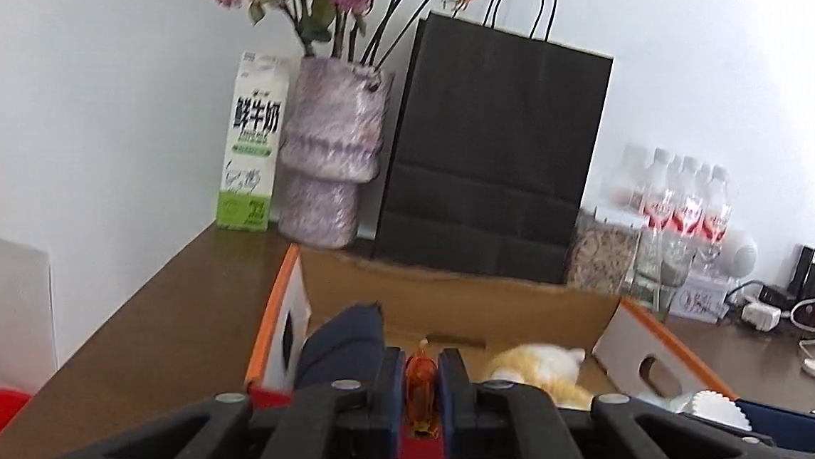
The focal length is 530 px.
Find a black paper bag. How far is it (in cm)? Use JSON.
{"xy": [496, 130], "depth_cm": 66.6}
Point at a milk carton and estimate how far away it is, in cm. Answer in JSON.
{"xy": [263, 75], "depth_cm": 64.6}
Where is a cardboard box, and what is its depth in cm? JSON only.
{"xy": [480, 317], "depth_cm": 49.4}
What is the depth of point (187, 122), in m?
0.738
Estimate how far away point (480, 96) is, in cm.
65.8
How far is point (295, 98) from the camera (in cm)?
65.3
